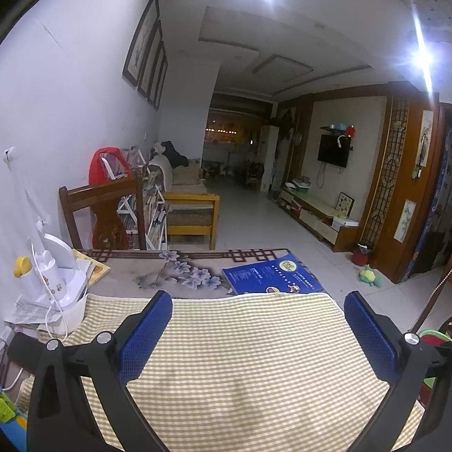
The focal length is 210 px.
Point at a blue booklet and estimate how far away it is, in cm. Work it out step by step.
Location: (272, 276)
Endpoints: (222, 273), (312, 273)
Size in pixels = 312 - 222 = 90 px
True size: about 28.4 cm
Depth = focal length * true size / size in pixels = 210 * 28.4 / 90 = 66.3 cm
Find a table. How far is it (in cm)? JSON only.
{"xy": [136, 275], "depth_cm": 53.1}
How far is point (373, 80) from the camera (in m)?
2.040
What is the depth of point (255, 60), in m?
2.427
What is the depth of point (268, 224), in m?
3.162
